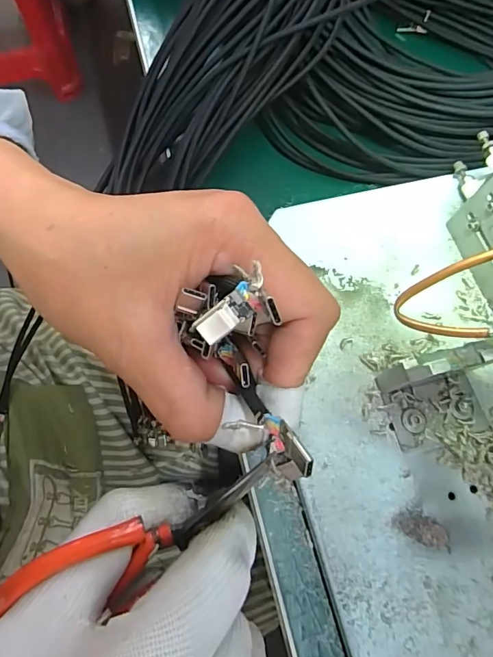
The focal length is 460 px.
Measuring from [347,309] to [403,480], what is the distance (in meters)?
0.093

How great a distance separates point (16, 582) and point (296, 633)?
0.483 ft

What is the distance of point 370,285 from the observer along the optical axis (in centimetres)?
27.4

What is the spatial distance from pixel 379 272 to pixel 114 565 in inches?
8.21

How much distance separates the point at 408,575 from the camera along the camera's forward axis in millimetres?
231

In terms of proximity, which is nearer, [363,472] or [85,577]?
[85,577]

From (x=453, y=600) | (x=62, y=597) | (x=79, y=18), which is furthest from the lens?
(x=79, y=18)

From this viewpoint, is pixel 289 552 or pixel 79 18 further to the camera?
pixel 79 18

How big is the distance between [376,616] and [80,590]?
5.83 inches

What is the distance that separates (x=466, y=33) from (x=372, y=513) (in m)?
0.357

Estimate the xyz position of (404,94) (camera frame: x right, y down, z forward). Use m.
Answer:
(0.104, -0.156, 0.303)

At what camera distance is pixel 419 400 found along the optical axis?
25.2 cm

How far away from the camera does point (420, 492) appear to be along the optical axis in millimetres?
243

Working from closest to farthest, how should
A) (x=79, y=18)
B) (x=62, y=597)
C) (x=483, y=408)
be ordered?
(x=62, y=597)
(x=483, y=408)
(x=79, y=18)

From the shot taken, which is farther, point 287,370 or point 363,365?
point 363,365

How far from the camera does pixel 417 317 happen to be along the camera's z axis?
0.272m

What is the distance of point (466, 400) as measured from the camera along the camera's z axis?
25.4cm

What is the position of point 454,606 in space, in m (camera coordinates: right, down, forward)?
(0.096, 0.129, 0.229)

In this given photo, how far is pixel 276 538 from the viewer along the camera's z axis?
0.793 feet

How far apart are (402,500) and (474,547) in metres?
0.039

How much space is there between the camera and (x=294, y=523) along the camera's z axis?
0.245m

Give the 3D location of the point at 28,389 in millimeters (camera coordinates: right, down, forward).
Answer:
(-187, 51, 385)

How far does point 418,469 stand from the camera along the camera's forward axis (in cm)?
24.6
